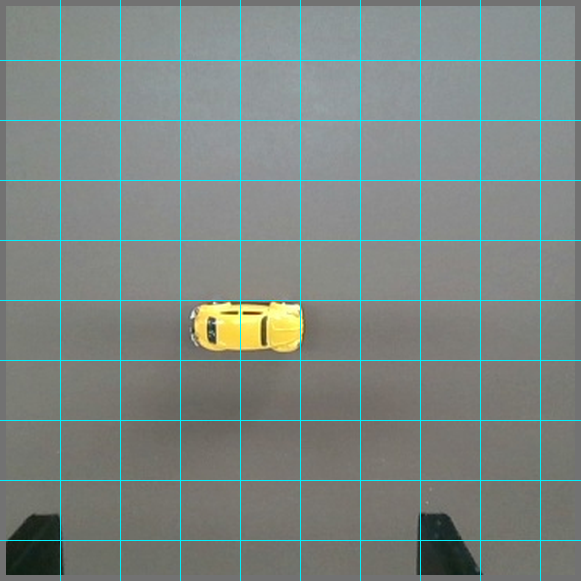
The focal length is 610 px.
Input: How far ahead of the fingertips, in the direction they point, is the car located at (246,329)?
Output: 40.6 centimeters
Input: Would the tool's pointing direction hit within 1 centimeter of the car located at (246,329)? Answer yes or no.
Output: no
